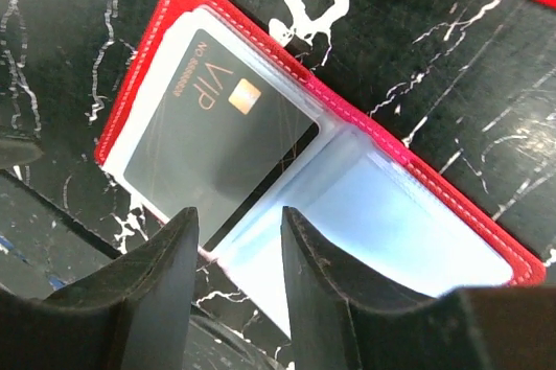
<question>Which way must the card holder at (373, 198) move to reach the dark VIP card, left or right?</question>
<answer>left</answer>
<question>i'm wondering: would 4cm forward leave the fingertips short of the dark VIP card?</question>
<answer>no</answer>
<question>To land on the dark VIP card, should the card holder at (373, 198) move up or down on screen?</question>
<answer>up</answer>
